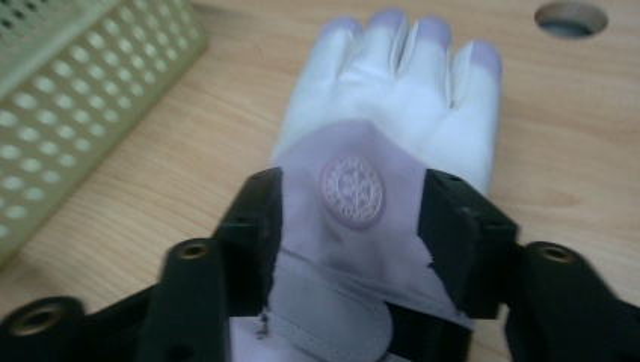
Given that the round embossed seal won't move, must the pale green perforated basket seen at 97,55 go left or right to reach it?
right
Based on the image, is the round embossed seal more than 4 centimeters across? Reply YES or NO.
NO
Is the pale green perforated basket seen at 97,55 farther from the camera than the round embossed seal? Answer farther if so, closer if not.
farther
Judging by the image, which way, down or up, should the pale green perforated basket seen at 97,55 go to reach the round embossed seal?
down
